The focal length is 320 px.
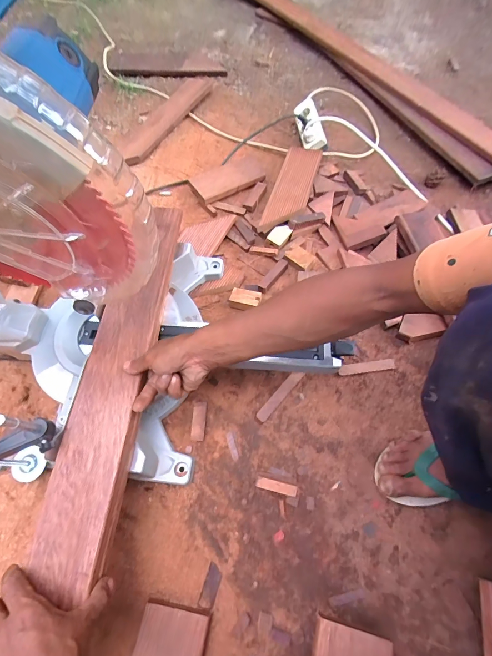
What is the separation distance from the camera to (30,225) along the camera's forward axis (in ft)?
0.930

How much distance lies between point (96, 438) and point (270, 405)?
0.916 feet

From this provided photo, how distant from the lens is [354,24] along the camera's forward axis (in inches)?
48.06

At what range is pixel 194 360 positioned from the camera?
429 millimetres

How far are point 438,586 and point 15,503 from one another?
64.0 centimetres

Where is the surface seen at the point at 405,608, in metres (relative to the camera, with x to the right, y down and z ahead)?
(0.223, 0.394, 0.453)

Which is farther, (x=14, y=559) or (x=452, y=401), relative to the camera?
(x=14, y=559)

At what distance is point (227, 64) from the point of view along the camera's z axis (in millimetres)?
1134

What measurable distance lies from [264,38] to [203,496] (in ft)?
4.948

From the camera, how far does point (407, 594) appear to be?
459 mm

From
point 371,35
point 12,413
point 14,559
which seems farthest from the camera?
point 371,35

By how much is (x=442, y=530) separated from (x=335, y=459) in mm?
179

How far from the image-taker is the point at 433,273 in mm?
306

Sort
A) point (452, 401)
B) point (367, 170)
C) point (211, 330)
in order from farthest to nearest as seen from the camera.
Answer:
1. point (367, 170)
2. point (211, 330)
3. point (452, 401)

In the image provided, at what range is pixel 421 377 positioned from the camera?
0.594m

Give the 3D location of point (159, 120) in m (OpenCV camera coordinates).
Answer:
(-0.246, -0.592, 0.921)

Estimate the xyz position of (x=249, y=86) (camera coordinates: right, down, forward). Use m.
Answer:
(0.012, -0.812, 1.083)

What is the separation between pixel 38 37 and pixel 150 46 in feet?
3.873

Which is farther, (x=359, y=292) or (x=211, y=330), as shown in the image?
(x=211, y=330)

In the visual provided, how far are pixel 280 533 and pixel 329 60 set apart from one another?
1.388m

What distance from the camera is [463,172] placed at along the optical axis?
810mm

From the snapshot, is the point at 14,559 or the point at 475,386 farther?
the point at 14,559

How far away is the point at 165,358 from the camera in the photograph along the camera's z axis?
0.425 metres
